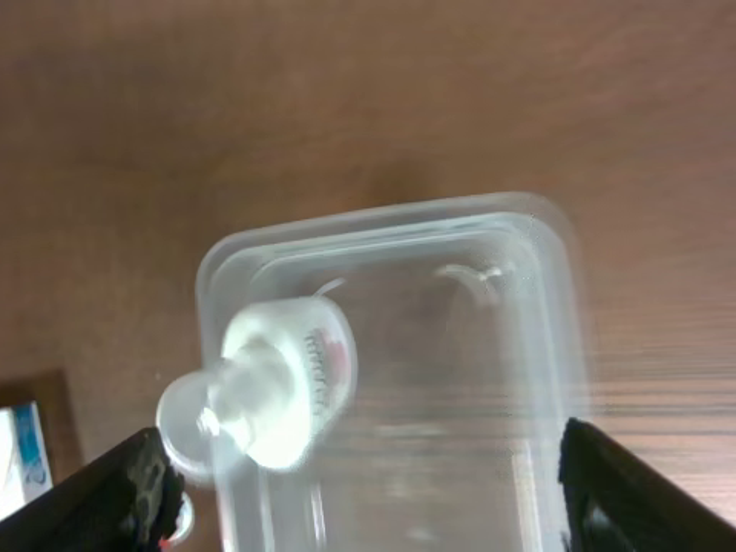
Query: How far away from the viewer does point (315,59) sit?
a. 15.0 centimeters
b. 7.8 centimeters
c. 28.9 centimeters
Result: c
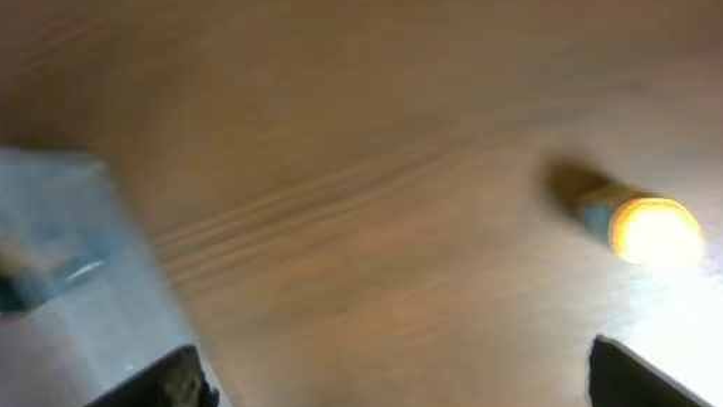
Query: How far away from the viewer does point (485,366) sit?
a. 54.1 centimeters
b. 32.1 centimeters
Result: b
